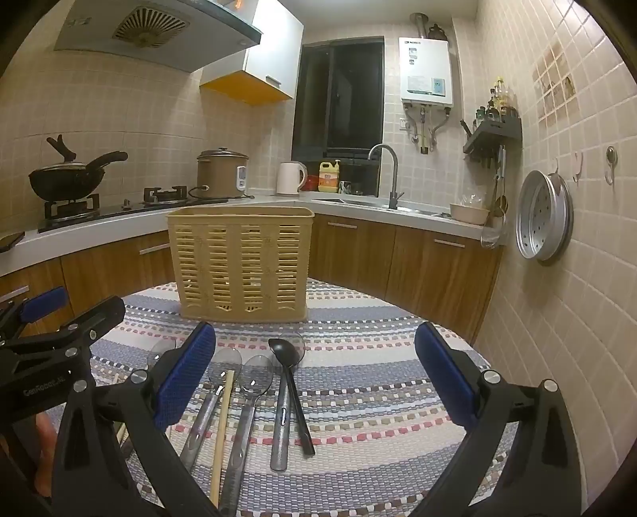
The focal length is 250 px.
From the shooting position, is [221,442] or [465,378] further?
[221,442]

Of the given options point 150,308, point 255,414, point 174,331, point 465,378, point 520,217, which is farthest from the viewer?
point 520,217

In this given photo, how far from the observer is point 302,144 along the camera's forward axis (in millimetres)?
1778

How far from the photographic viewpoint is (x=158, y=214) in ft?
1.797

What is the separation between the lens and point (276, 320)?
12.90 inches

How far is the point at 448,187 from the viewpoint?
137.7 centimetres

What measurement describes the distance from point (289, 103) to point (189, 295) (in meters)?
1.787

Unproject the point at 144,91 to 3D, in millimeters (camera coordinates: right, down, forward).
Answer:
(-853, -830, 755)

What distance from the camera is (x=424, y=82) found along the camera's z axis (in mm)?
1138

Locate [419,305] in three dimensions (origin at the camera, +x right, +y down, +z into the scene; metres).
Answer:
(0.487, 0.218, 1.091)

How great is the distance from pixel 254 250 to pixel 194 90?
1367 mm

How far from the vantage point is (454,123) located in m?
1.231

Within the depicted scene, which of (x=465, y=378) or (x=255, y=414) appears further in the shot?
(x=255, y=414)

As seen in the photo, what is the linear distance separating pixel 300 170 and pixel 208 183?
0.707m

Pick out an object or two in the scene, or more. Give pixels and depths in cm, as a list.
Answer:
- chopstick (223, 426): 16.1 cm
- black spoon (291, 382): 21.8 cm
- spoons (254, 382): 22.2 cm

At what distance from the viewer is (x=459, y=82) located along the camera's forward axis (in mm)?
1078

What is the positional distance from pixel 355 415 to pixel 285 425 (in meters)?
0.064

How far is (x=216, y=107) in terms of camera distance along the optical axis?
1.220m
